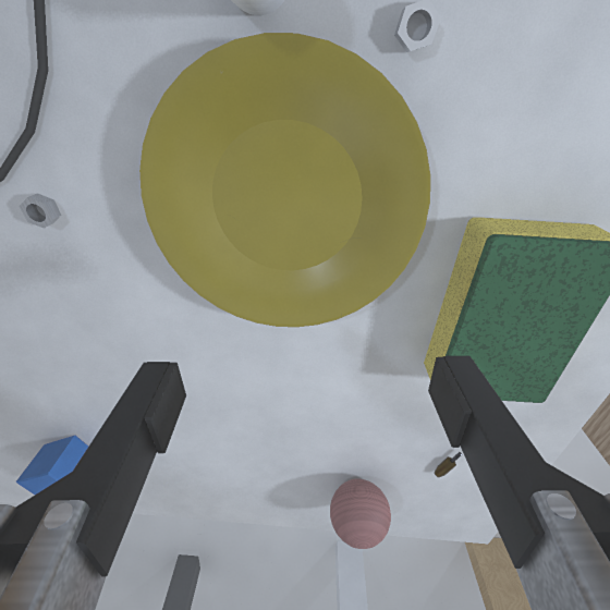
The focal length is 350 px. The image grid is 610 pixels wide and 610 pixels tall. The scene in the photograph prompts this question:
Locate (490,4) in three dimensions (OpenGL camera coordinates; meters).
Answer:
(0.081, 0.131, -0.152)

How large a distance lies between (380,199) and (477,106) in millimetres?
63

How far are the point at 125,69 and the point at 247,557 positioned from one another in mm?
2386

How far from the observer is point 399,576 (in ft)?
6.697

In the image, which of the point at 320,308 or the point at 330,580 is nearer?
the point at 320,308

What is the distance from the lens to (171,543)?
1.913 metres

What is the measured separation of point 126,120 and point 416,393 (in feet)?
0.878

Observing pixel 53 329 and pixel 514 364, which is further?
pixel 53 329

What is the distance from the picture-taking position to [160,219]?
0.629 feet

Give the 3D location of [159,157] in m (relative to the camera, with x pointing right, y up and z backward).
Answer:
(-0.073, 0.074, -0.175)

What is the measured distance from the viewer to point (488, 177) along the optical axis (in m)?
0.191

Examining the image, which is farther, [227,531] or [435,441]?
[227,531]

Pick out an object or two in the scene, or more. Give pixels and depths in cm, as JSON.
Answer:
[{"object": "cube", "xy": [52, 463], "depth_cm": 30.1}, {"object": "ball", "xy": [360, 513], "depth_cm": 30.3}, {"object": "plug", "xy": [447, 465], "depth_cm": 31.8}, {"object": "plate", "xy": [284, 180], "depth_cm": 19.1}, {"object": "nut", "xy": [430, 21], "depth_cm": 15.1}, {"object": "sponge", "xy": [522, 301], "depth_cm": 19.3}]

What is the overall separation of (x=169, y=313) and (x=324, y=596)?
8.977 feet

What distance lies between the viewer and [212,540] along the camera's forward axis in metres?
1.882

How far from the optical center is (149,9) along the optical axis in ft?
0.516

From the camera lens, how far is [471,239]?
7.74 inches

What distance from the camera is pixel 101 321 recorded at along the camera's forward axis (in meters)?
0.253
